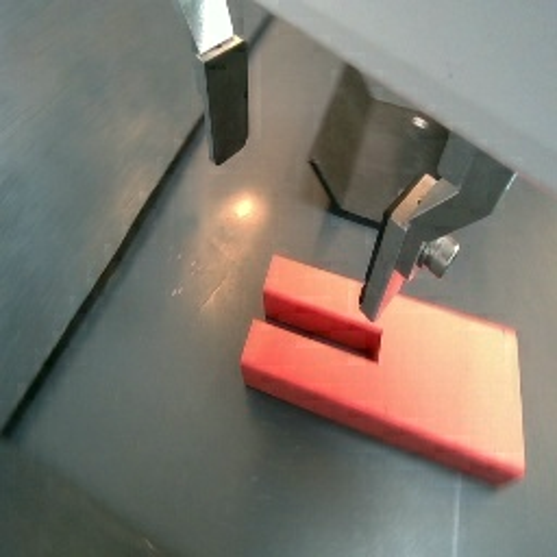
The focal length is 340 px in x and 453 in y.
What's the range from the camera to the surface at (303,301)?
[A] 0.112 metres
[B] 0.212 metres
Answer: B
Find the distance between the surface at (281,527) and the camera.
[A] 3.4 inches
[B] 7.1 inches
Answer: B
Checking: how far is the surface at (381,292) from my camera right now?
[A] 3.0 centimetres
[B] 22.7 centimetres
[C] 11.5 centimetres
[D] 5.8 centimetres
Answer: C
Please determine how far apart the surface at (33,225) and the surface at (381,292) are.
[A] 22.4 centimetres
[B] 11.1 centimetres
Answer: A
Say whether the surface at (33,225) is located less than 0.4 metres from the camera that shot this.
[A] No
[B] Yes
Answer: B
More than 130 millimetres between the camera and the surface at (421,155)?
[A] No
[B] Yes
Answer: B
